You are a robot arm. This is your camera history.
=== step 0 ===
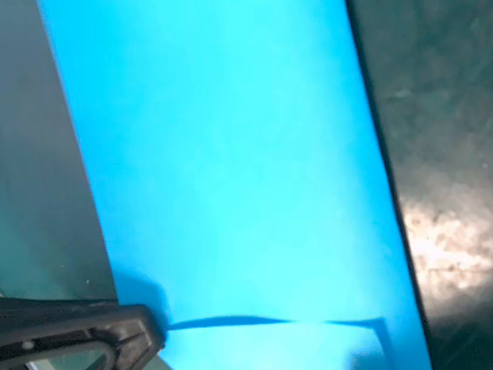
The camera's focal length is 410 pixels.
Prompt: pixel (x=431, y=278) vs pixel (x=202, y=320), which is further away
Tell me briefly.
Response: Pixel (x=202, y=320) is more distant.

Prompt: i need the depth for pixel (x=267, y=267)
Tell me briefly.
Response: Close to 11.1 centimeters.

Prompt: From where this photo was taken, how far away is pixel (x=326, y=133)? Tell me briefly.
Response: Maybe 8.8 centimeters.

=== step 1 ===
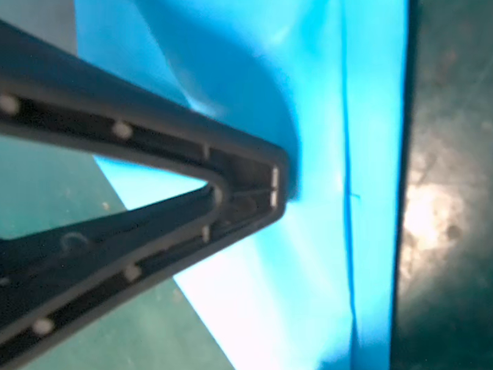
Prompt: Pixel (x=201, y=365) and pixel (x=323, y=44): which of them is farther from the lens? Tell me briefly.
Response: That's pixel (x=201, y=365).

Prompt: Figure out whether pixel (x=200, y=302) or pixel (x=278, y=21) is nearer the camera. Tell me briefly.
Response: Pixel (x=278, y=21) is nearer the lens.

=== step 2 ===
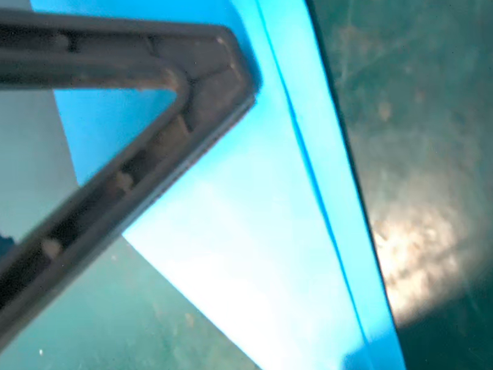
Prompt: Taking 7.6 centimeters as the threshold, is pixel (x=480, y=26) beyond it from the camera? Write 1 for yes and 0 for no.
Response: 0

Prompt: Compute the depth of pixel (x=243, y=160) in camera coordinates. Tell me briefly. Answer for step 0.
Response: It's roughly 10.8 centimeters from the lens.

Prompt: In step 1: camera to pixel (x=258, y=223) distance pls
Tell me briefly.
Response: It's 8.6 centimeters away.

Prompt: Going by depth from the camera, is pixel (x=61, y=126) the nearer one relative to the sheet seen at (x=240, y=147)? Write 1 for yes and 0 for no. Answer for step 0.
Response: 0

